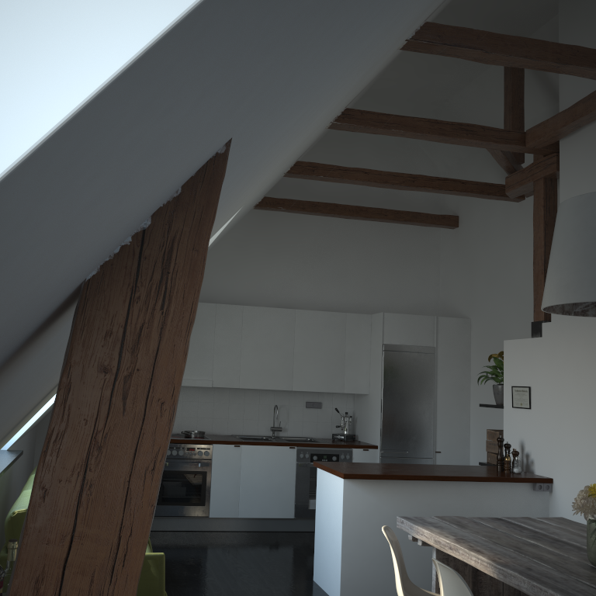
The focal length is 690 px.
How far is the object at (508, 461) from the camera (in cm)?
549.3
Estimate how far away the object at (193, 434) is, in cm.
742.1
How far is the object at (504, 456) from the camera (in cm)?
558.2
